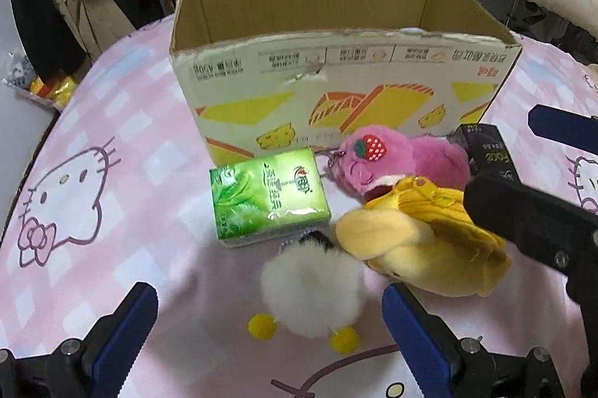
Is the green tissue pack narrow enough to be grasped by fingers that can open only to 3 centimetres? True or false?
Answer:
False.
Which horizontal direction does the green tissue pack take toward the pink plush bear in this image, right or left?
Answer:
Right.
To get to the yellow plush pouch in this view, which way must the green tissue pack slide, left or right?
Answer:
Right.
